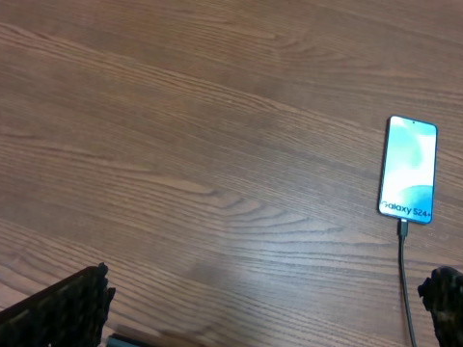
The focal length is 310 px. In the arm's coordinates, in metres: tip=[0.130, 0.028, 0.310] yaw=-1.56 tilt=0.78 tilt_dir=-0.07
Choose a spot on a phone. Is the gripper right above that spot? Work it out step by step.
Phone: at (408, 169)
Spot straight below the gripper: (235, 279)
Offset right in the picture ≈ 0.247 m
Offset up in the picture ≈ 0.154 m
Picture right, in the arm's axes = (cos(yaw), sin(yaw)) = (cos(-1.56), sin(-1.56)) = (0.011, -1.000)
Picture up, in the arm's axes = (-sin(yaw), cos(yaw)) = (1.000, 0.011)
Move = offset right * picture right + offset up * picture up = 0.247 * (0.011, -1.000) + 0.154 * (1.000, 0.011) = (0.157, -0.245) m
Goal = tip + move = (0.130, 0.028) + (0.157, -0.245) = (0.287, -0.217) m
Distance to move = sqrt(0.157^2 + (-0.245)^2) = 0.291 m
Lined up (within 0.02 m)? 0.291 >= 0.02, so no
